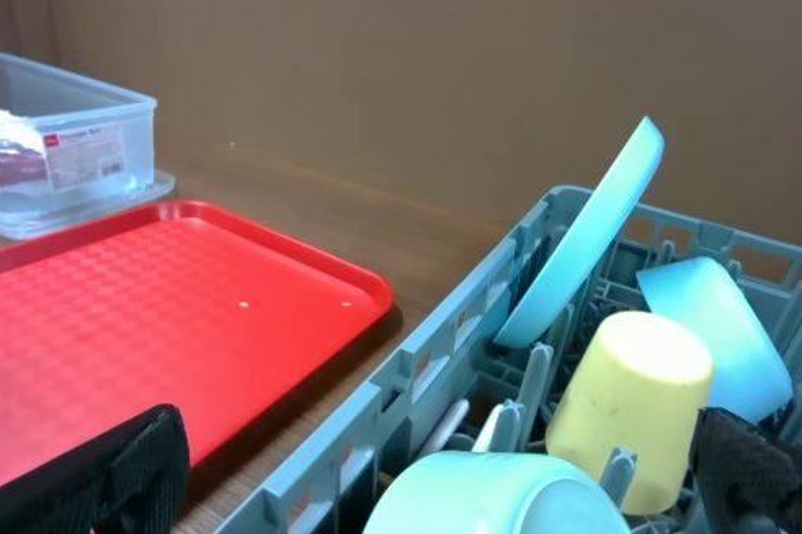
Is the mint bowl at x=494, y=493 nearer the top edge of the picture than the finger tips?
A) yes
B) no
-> B
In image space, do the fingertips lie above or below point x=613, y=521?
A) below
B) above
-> B
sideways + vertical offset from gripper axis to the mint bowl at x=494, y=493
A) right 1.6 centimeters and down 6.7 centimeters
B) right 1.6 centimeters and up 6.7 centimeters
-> A
